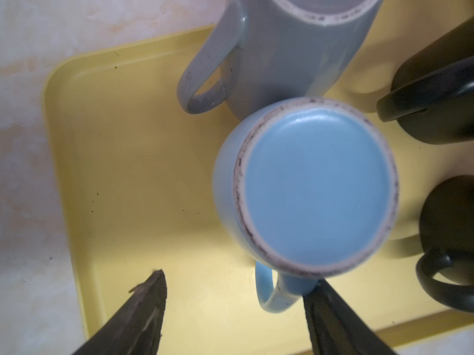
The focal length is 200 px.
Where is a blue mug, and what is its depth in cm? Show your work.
Location: (308, 188)
Endpoints: (269, 105), (346, 271)
Size in the image = √((346 − 269)² + (271 − 105)²) = 183 px
Real size ≈ 5.9 cm
Depth = focal length × real size / size in the image = 200 × 5.9 / 183 = 6.4 cm
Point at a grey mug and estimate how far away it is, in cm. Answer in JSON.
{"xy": [277, 56], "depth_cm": 8.6}
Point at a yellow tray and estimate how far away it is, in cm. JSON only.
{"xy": [128, 155], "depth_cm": 16.5}
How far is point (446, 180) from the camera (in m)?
0.173
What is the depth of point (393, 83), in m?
0.173
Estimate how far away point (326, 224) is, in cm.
6.7
